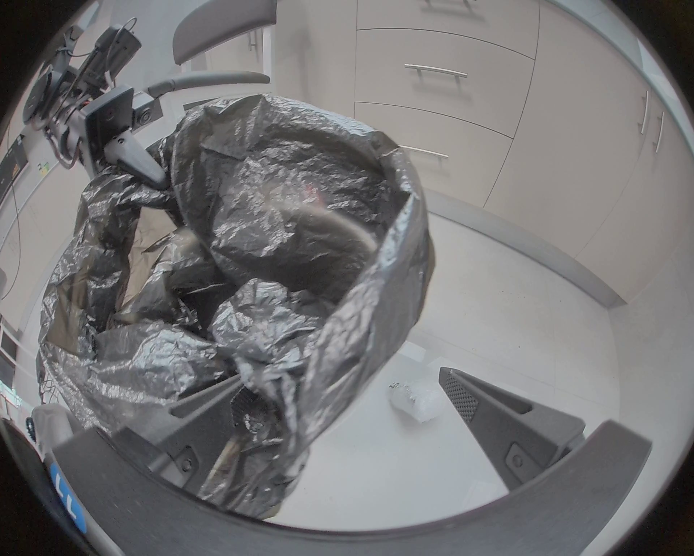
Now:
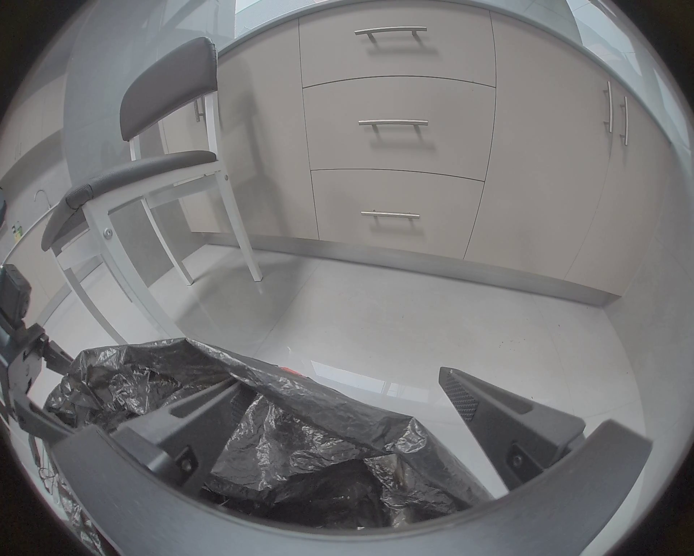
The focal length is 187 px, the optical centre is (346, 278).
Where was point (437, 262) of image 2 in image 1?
[458, 208]
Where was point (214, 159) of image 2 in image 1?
[268, 81]
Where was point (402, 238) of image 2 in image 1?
[429, 176]
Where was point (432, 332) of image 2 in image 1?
[439, 263]
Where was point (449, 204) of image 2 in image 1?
[477, 152]
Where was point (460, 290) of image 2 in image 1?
[474, 239]
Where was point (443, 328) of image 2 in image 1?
[450, 263]
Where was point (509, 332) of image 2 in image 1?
[510, 286]
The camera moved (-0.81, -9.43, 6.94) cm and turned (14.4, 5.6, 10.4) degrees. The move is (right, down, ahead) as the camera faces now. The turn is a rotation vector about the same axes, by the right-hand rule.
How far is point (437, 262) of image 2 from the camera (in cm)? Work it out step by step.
Same point in image 1: (458, 208)
Lens distortion: too large to triangulate
Depth by eye ≈ 58.2 cm
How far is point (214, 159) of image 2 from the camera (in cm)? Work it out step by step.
Same point in image 1: (268, 81)
Lens distortion: too large to triangulate
Depth by eye ≈ 34.2 cm
